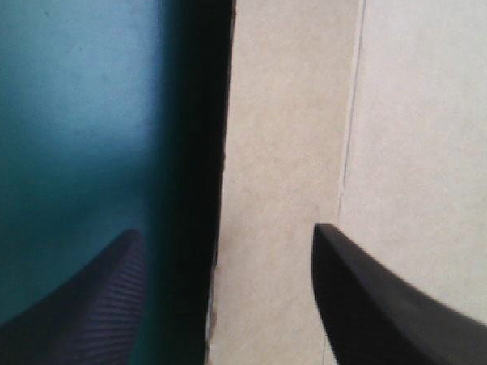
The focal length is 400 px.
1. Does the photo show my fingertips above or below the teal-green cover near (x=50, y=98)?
below
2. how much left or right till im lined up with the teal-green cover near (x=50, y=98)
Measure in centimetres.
6.4 cm left
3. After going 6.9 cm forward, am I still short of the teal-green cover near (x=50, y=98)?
no
